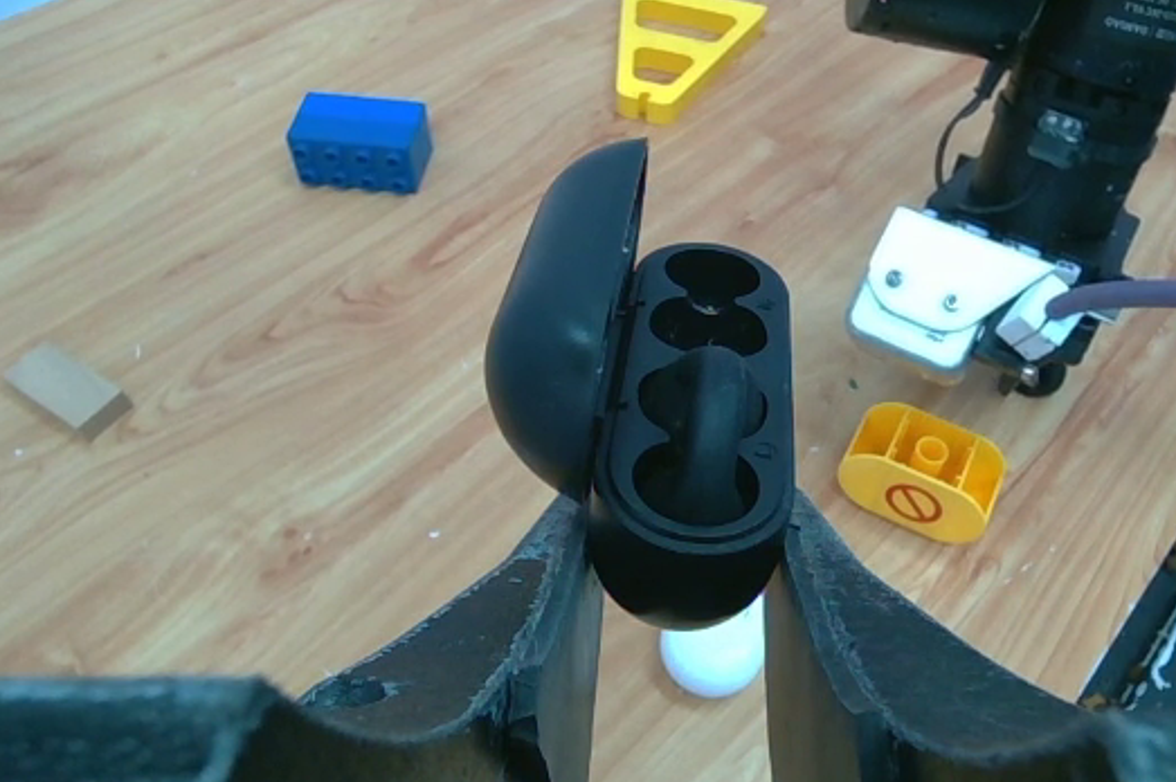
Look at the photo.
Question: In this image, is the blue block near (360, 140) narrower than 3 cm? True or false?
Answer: false

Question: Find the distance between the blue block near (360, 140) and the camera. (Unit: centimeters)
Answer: Measured from the camera, the blue block near (360, 140) is 49.6 cm away.

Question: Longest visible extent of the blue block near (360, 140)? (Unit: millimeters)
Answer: In real life, the blue block near (360, 140) is about 71 mm long.

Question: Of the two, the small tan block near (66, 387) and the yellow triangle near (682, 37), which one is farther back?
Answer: Between the small tan block near (66, 387) and the yellow triangle near (682, 37), the greater distance from the camera belongs to the yellow triangle.

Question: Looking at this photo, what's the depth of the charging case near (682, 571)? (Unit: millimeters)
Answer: From the viewpoint of this photo, the charging case near (682, 571) is 106 mm away.

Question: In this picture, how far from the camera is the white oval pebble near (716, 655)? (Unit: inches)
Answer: The camera is separated from the white oval pebble near (716, 655) by 13.9 in.

